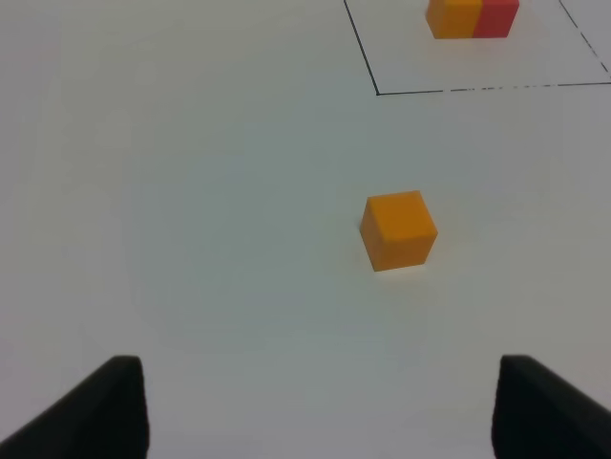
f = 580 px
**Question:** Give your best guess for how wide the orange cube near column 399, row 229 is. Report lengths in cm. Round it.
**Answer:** 5 cm

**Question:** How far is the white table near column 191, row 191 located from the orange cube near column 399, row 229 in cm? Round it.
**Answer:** 14 cm

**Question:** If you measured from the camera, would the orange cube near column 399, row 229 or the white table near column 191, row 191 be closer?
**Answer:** the orange cube

